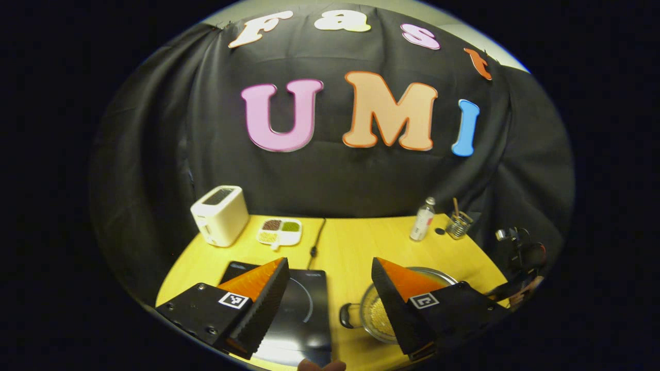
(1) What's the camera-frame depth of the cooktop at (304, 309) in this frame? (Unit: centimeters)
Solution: Maybe 24.8 centimeters.
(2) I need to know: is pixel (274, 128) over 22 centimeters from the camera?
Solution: yep
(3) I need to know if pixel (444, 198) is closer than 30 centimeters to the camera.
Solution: nope
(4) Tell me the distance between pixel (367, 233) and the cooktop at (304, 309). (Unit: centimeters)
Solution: Roughly 38.2 centimeters.
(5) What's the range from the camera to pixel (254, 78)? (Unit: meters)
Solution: 0.419 meters from the camera.
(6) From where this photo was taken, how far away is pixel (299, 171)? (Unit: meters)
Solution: About 0.574 meters.
